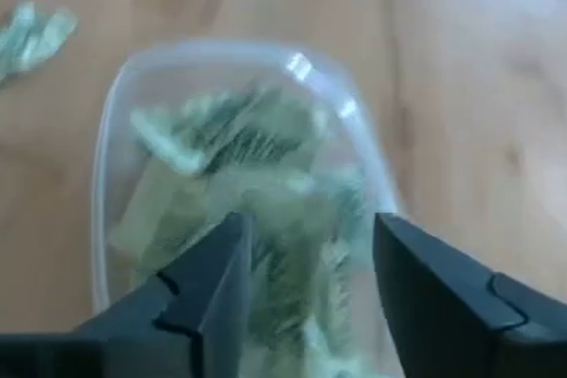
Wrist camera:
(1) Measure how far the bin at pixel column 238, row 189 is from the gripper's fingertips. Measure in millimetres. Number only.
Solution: 47
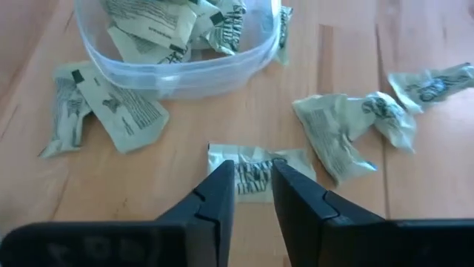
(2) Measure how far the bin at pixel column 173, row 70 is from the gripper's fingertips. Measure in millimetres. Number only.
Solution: 58
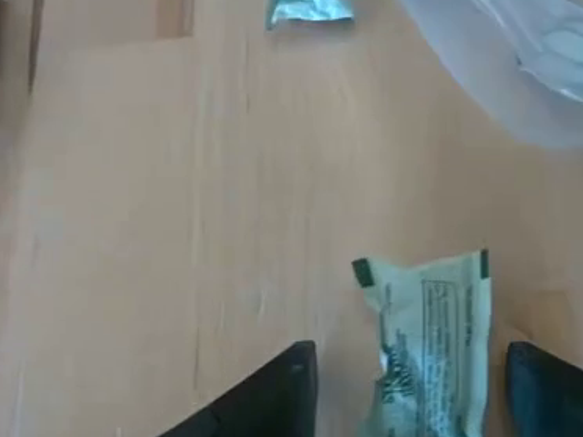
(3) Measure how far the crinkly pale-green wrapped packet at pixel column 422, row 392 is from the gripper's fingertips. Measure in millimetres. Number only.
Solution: 10
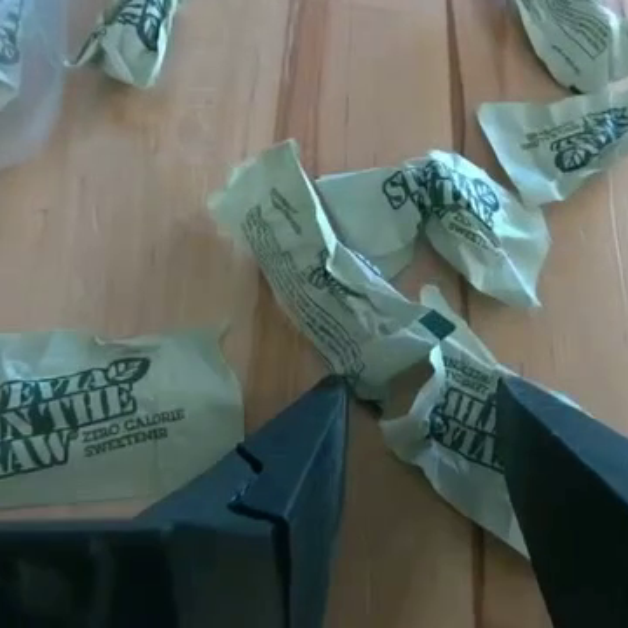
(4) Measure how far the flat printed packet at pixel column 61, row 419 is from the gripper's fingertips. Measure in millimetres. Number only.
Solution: 67
